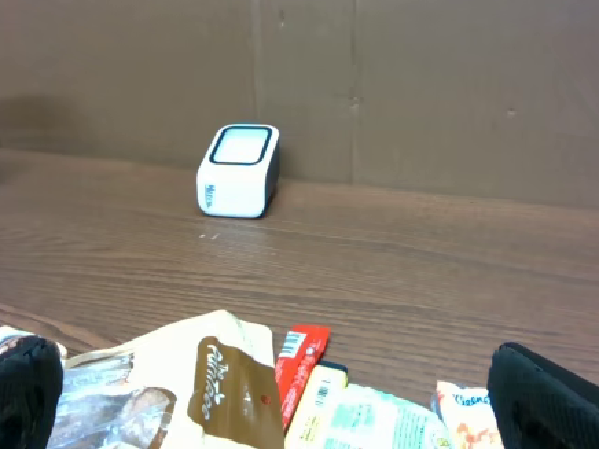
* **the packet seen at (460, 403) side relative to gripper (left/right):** Right
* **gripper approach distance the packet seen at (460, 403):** 122 mm
